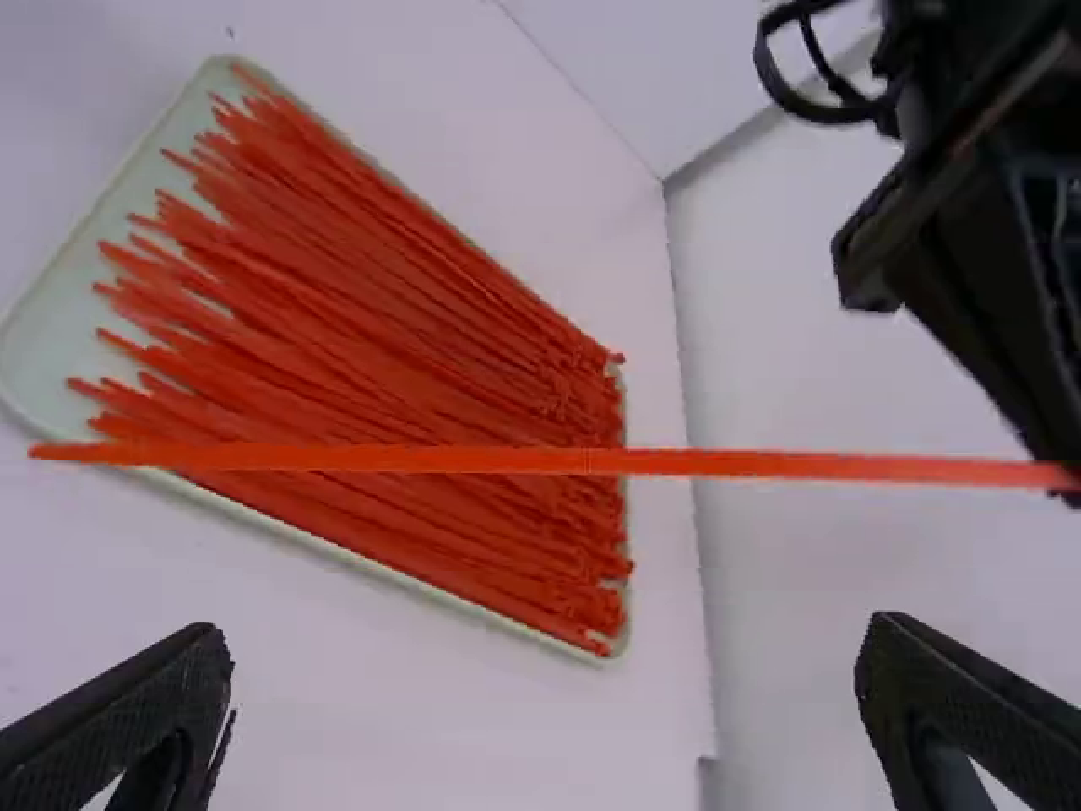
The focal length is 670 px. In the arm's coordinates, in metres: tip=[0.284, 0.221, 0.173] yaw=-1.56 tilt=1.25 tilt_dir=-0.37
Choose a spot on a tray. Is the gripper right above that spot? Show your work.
Tray: pixel (51, 364)
Spot straight below the gripper: (64, 784)
Offset right in the image ≈ -0.058 m
Offset up in the image ≈ 0.138 m
Image right, in the arm's axes = (cos(yaw), sin(yaw)) = (cos(-1.56), sin(-1.56)) = (0.011, -1.000)
Image up, in the arm's axes = (-sin(yaw), cos(yaw)) = (1.000, 0.011)
Move = offset right × image right + offset up × image up = -0.058 × (0.011, -1.000) + 0.138 × (1.000, 0.011) = (0.137, 0.060) m
New position = tip + move = (0.284, 0.221) + (0.137, 0.060) = (0.421, 0.281) m
Distance to move = √(0.137² + 0.060²) = 0.150 m
Lined up (within 0.02 m)? 0.150 ≥ 0.02, so no
